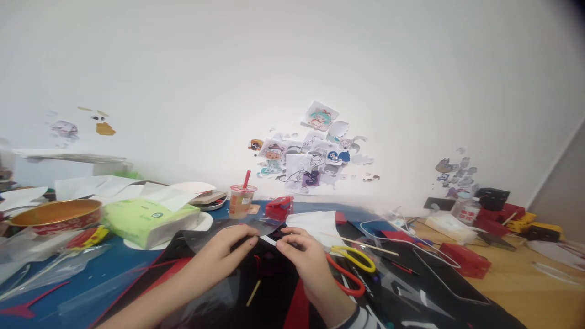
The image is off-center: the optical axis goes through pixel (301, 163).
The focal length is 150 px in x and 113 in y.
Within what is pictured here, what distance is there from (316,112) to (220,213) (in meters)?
0.64

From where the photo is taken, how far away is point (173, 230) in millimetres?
355

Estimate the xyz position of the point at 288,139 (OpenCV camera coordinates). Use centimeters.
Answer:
(-5.7, -14.1, 64.2)

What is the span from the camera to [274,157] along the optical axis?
0.66 meters

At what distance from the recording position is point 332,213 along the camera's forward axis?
48.6 cm

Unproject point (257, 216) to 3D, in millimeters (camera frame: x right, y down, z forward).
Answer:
(-160, 257, 536)

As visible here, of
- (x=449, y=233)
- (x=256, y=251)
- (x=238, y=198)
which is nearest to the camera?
(x=256, y=251)

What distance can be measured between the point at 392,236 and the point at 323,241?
0.901 feet

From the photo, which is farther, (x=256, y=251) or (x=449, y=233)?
(x=449, y=233)

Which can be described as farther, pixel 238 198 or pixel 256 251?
pixel 238 198

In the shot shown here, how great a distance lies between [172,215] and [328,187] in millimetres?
586

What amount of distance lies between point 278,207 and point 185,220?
0.28 m

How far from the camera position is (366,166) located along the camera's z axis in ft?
2.39

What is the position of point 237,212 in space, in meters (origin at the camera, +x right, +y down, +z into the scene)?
(-0.211, 0.216, 0.484)

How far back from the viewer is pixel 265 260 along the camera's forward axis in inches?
9.56

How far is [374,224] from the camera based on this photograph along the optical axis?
0.57 meters

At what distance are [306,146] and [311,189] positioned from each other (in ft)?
0.91

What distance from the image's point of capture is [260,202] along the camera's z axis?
62.1 centimetres

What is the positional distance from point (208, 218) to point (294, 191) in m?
0.36

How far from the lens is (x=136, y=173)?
0.60m

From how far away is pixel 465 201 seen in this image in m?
0.84

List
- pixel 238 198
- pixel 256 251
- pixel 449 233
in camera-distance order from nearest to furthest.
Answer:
pixel 256 251
pixel 238 198
pixel 449 233
